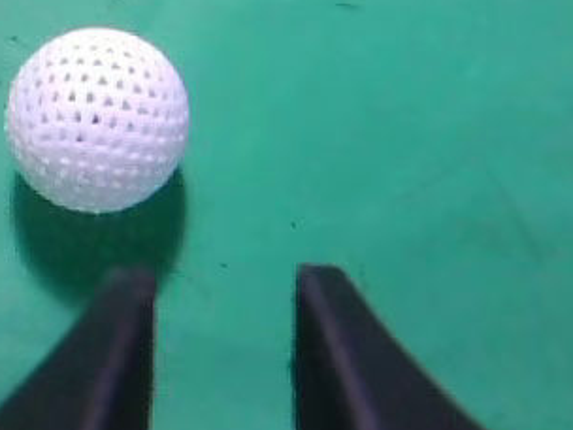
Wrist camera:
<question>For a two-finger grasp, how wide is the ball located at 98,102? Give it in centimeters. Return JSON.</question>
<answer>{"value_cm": 3.8}</answer>
